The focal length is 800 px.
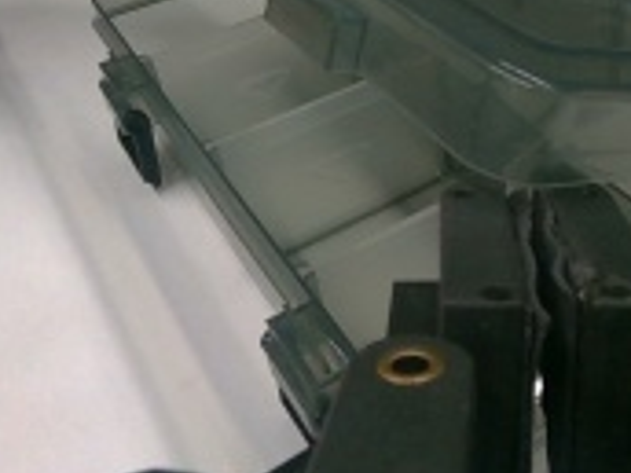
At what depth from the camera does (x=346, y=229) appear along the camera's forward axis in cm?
21.4

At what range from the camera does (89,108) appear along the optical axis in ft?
0.940

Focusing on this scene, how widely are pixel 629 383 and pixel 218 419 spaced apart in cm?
12.4

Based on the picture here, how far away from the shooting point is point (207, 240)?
226 mm

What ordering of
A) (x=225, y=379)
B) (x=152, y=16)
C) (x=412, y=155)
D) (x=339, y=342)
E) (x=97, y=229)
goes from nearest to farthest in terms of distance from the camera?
(x=339, y=342) → (x=225, y=379) → (x=412, y=155) → (x=97, y=229) → (x=152, y=16)

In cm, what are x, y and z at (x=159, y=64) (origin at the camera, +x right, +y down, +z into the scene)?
(-4.1, -4.7, 22.2)

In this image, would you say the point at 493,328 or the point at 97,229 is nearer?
the point at 493,328

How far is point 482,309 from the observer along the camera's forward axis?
7.3 centimetres

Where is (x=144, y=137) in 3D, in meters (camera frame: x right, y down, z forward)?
(-0.046, -0.028, 0.231)

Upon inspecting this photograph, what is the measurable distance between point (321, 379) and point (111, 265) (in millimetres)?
110

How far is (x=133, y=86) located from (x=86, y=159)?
5.0 cm

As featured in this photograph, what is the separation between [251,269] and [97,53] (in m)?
0.141

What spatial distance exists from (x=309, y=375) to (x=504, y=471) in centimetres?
6.3

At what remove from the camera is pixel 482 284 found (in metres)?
0.076

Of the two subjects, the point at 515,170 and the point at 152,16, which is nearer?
the point at 515,170

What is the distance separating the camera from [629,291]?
7.2 centimetres

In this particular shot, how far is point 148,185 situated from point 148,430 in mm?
88

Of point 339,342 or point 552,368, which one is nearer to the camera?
point 552,368

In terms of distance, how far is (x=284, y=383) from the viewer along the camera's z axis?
0.146 metres

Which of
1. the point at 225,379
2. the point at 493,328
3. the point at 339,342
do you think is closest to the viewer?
the point at 493,328

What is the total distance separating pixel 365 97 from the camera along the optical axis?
0.197 m

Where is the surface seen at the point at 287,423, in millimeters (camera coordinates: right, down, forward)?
(-5, 40, 178)

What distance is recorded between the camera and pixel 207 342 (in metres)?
0.199
